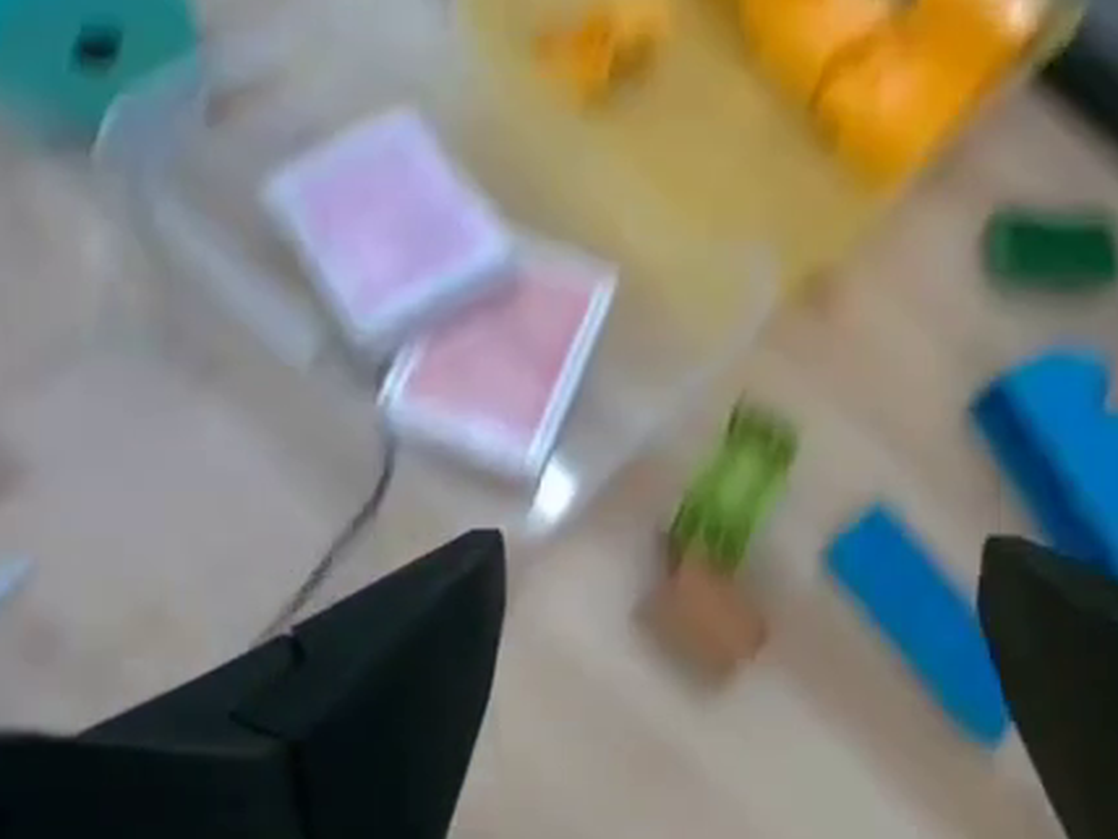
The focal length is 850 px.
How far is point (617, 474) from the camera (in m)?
0.343
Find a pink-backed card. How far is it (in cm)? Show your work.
Position in the image: (484, 380)
Edge pixels: (447, 324), (581, 381)
Span in the image = sqrt((581 - 447)**2 + (381 - 324)**2) = 146 px
True span ~ 5.6 cm
Distance = focal length * true span / span in the image = 850 * 5.6 / 146 = 32.6 cm
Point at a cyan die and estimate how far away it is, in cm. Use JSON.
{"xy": [66, 16], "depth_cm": 30.4}
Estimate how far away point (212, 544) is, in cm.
30.1
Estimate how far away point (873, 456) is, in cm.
37.2
